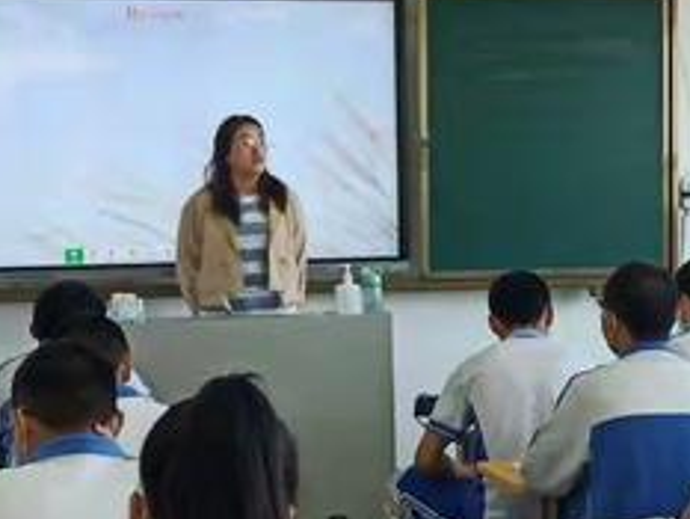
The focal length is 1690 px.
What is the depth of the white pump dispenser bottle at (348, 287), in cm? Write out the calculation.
Endpoints: (345, 266), (349, 314)
Physical size ≈ 17.1 cm
Apparent size = √((349 - 345)² + (314 - 266)²) = 48 px
Distance = focal length × physical size / apparent size = 1690 × 17.1 / 48 = 602.1 cm
